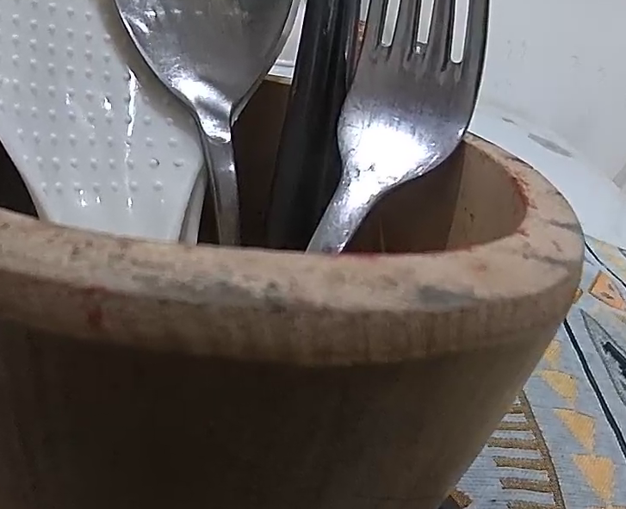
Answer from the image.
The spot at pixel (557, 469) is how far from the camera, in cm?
18.9cm
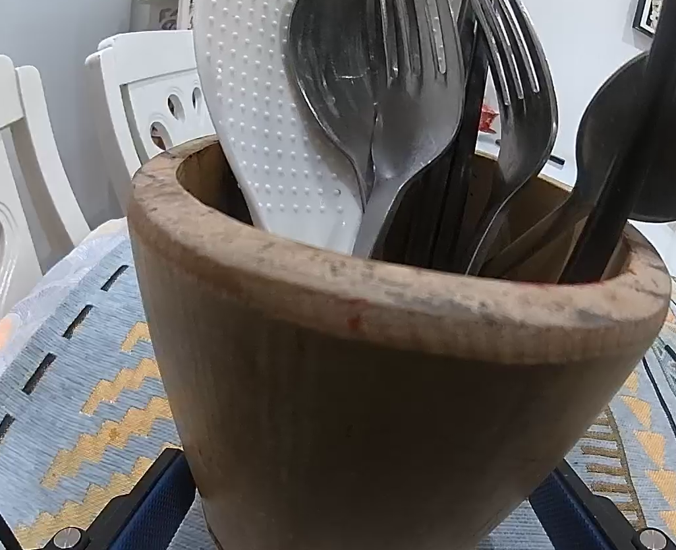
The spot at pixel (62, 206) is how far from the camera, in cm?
27.8cm
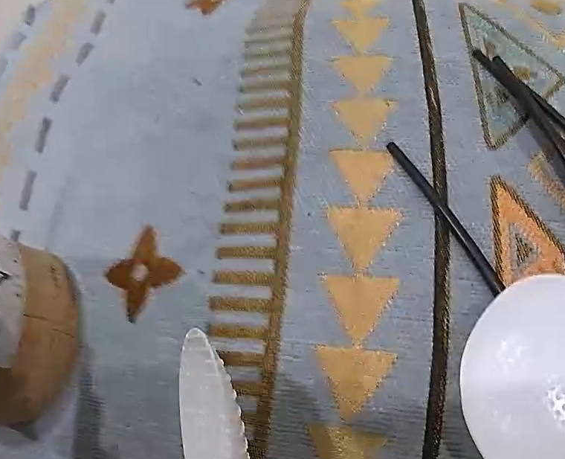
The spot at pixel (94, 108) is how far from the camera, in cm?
26.4cm
